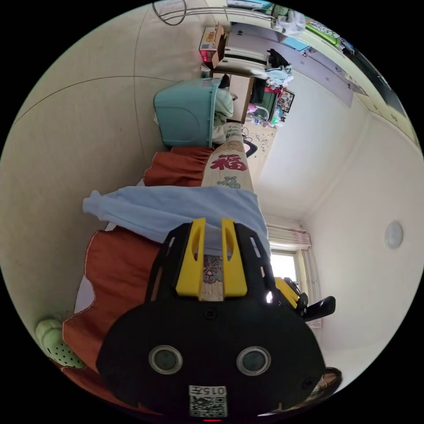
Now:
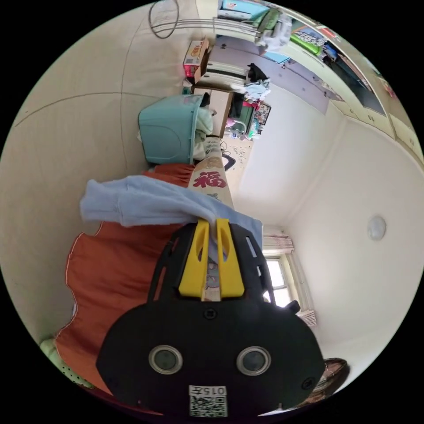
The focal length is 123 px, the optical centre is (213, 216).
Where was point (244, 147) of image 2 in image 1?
[267, 134]
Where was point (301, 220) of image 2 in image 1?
[321, 216]
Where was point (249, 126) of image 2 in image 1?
[272, 113]
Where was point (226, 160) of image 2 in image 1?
[248, 147]
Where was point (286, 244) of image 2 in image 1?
[304, 239]
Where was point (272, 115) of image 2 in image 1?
[295, 103]
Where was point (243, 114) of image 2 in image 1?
[266, 100]
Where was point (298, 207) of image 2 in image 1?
[318, 202]
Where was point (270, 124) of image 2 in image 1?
[293, 113]
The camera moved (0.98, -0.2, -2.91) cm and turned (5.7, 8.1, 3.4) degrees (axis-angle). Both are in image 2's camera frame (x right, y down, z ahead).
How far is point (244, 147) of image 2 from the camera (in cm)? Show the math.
Same point in image 1: (267, 134)
Lens distortion: too large to triangulate
Depth ≈ 191.2 cm
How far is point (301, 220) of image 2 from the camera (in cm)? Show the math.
Same point in image 1: (321, 216)
Lens distortion: too large to triangulate
Depth ≈ 265.9 cm
